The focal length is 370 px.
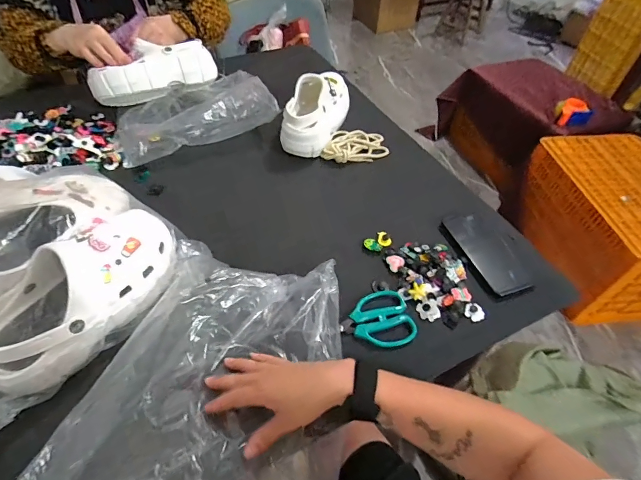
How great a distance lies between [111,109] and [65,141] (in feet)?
0.621

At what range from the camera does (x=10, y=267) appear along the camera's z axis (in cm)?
41.3

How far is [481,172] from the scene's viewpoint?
192.0 cm

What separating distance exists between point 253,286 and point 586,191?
132.6cm

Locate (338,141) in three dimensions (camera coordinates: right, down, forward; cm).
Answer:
(3.8, -20.8, 77.8)

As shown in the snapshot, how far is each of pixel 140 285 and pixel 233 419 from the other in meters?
0.213

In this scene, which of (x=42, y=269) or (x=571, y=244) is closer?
(x=42, y=269)

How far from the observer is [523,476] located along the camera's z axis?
0.345 m

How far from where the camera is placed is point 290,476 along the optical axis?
0.422m

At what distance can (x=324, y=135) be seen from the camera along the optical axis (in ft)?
2.493

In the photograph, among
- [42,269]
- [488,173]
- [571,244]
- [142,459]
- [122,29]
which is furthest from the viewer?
[488,173]

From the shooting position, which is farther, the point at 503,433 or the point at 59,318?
the point at 59,318

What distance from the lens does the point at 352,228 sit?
37.78 inches

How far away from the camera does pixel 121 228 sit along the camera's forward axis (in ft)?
1.656

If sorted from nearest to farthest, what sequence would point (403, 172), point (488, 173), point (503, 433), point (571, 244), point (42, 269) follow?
1. point (503, 433)
2. point (42, 269)
3. point (403, 172)
4. point (571, 244)
5. point (488, 173)

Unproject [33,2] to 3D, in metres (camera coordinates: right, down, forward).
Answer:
(-0.693, -0.576, 0.892)

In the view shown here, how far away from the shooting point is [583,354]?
4.363 feet

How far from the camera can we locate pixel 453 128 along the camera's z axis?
200.3 cm

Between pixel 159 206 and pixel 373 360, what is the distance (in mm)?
481

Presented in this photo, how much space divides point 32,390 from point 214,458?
8.39 inches

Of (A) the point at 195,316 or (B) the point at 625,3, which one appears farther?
(B) the point at 625,3

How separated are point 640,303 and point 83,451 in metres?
1.769

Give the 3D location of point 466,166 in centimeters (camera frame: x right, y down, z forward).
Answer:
(79.0, -39.6, 199.8)
